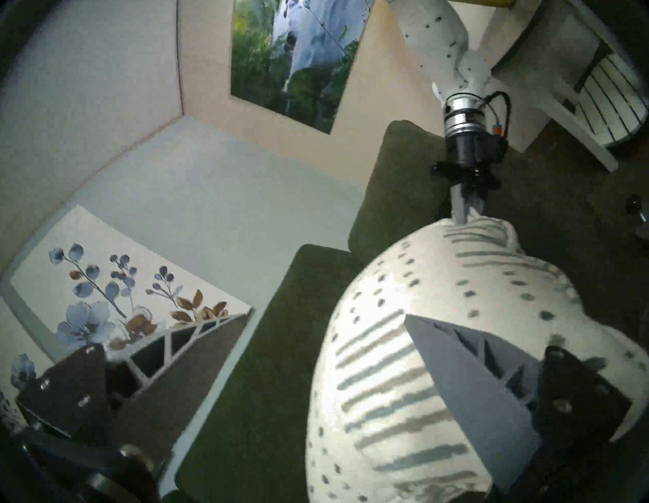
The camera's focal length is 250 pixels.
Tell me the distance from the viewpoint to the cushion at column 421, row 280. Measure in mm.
I'd estimate 273 mm.

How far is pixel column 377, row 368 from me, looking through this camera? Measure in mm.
245 mm or so.

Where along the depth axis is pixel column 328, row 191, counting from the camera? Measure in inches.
Its depth is about 73.3 in.

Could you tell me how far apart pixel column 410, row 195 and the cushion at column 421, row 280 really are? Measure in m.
Straight line: 0.441 m.

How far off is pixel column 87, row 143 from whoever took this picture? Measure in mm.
Somewhere near 1254 mm.

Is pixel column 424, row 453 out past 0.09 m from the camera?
yes

